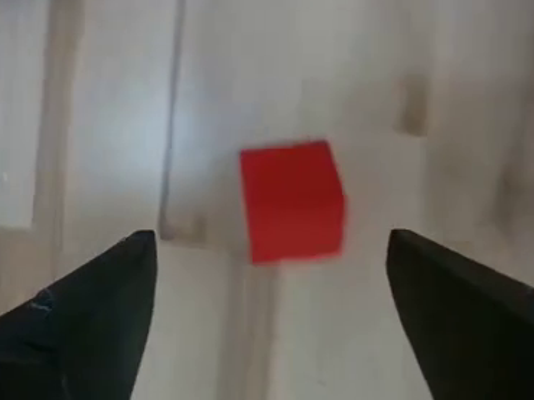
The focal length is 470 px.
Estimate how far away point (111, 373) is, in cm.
7.5
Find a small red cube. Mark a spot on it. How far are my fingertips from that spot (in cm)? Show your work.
Where the fingertips would meet: pixel (285, 255), depth ≈ 10.9 cm
Small red cube: pixel (290, 201), depth ≈ 14.9 cm
Forward = object depth − fingertip depth = 14.9 − 10.9 = 4.0 cm
Right of the fingertips ≈ 0.6 cm
Down from the fingertips ≈ -1.0 cm
Straight-line distance = √(forward² + right² + down²) = √(4.0² + 0.6² + (-1.0)²) = 4.2 cm
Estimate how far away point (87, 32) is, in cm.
15.5
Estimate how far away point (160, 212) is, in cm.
15.7
